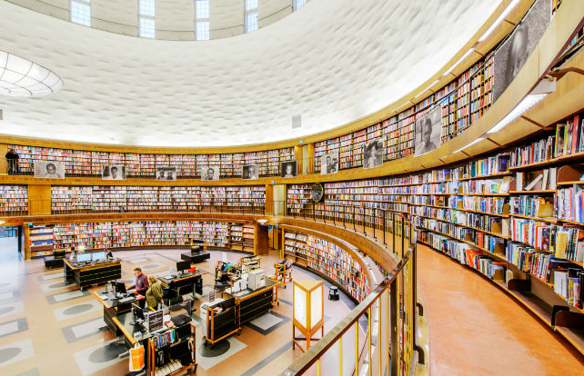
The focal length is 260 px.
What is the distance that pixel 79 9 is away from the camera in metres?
10.9

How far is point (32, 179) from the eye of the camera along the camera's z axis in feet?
38.7

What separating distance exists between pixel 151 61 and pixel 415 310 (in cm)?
1356

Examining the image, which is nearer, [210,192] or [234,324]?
[234,324]

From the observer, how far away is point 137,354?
14.4ft

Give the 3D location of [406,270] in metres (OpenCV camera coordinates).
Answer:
(0.85, 0.62, 1.97)

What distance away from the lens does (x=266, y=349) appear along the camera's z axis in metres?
5.44

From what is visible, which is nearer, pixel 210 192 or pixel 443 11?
pixel 443 11

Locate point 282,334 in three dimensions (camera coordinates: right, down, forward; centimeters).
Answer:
(-22, 336, 599)

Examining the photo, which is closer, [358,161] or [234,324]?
[234,324]

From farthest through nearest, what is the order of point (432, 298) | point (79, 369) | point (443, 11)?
1. point (443, 11)
2. point (79, 369)
3. point (432, 298)

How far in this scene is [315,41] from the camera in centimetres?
953

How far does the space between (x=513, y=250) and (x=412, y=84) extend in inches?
225

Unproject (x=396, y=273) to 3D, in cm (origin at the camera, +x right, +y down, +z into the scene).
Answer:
(52, 43, 133)

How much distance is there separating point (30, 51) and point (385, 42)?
41.5 feet

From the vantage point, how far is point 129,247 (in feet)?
45.3

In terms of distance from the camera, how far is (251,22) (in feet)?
38.2

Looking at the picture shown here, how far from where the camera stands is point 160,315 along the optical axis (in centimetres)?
474

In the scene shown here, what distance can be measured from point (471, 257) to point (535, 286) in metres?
1.15

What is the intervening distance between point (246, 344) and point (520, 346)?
490 centimetres

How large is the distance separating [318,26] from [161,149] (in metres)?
10.3

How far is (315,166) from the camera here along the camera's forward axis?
11.8 meters

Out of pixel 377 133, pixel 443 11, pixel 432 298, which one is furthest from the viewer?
pixel 377 133
